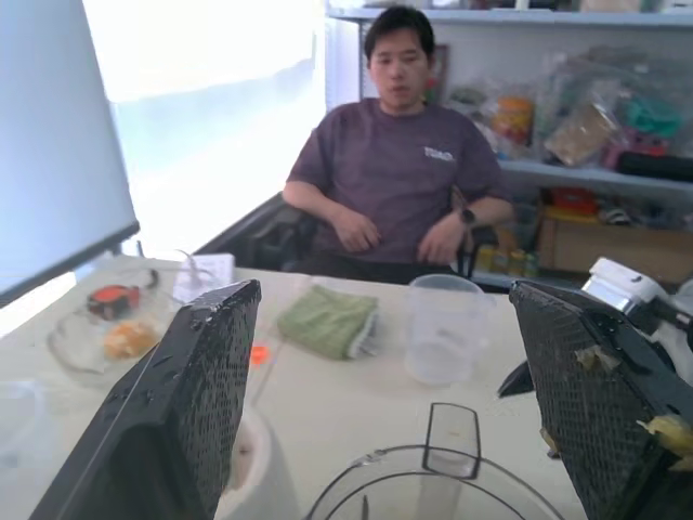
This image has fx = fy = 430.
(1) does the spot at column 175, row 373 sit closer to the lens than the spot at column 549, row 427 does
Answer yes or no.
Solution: yes
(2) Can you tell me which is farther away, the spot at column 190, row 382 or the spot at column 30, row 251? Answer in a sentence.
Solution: The spot at column 30, row 251 is the farther one.
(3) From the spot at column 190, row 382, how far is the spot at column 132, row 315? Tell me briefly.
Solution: approx 61.2 cm
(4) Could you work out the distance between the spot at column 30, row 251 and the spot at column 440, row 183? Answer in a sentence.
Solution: It's about 92.1 cm.
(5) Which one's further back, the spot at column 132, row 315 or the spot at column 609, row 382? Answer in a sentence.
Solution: The spot at column 132, row 315 is further away.
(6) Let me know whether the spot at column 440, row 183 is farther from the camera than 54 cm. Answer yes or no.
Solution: yes
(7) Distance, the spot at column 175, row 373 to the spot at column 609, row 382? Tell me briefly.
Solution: Estimated: 6.7 cm.
